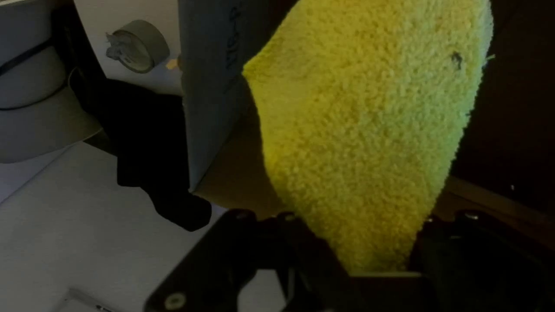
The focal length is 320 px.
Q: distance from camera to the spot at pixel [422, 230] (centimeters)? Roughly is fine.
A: 12 cm.
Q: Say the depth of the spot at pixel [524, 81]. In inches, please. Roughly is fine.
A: 17 in.
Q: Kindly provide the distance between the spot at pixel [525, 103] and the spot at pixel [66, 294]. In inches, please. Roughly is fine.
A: 51 in.
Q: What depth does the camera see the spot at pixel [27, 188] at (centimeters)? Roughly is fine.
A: 121 cm.
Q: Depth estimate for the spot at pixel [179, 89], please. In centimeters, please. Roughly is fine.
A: 70 cm.
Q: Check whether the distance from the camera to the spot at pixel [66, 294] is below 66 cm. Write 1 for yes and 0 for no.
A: 0
